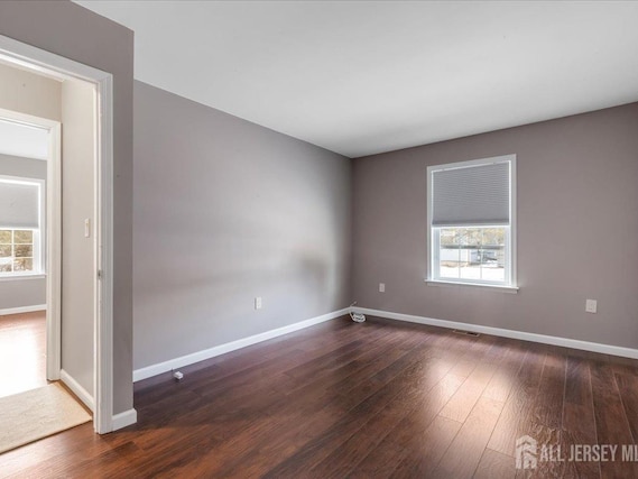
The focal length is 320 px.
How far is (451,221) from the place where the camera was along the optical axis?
4226mm

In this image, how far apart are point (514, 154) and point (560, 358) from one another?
7.22ft

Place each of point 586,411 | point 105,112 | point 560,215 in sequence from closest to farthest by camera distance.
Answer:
1. point 105,112
2. point 586,411
3. point 560,215

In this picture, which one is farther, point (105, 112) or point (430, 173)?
point (430, 173)

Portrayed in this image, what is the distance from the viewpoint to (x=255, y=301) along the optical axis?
3.56 metres

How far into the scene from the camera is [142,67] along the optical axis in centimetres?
240

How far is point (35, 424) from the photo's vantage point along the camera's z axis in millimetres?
1893

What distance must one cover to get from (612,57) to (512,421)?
8.59 ft

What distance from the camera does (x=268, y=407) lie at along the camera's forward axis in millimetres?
2188

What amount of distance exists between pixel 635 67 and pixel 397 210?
8.59ft

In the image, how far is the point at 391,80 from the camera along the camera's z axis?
105 inches

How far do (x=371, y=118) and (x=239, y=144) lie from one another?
1442 mm

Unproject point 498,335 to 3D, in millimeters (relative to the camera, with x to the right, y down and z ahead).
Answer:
(2092, 1129, 3875)

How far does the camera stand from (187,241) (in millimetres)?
2913

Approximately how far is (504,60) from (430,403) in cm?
252

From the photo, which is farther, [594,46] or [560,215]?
[560,215]

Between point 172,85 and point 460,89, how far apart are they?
247 cm

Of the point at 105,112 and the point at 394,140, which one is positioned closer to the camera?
the point at 105,112

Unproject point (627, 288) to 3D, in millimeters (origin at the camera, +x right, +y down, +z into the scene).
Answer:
(2966, 476, 3248)

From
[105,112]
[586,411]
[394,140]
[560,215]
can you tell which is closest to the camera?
[105,112]

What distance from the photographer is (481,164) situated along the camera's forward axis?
4.02 metres

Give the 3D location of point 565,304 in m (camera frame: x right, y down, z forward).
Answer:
(2.60, 0.69, 3.53)

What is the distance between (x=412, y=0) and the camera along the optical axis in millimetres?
1793
